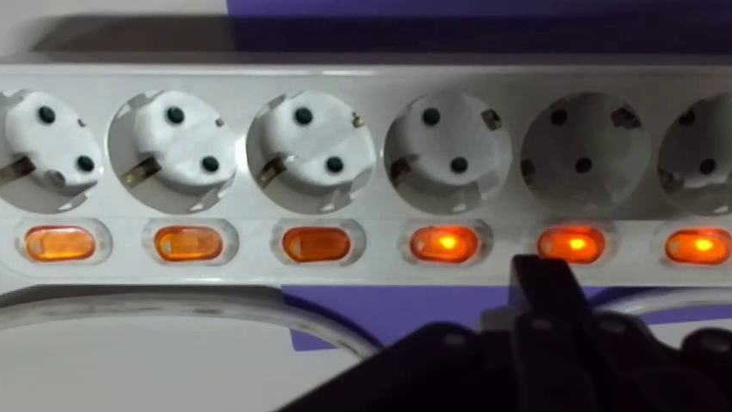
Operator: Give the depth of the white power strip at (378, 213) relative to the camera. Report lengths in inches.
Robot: 7.9
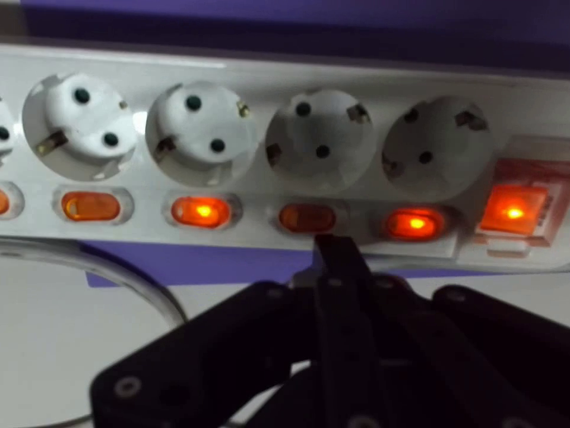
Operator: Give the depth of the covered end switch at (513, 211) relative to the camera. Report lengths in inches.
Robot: 6.9
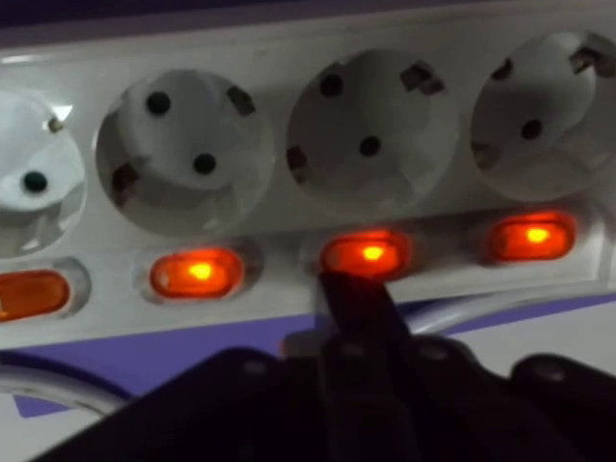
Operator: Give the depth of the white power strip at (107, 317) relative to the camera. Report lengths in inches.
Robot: 6.8
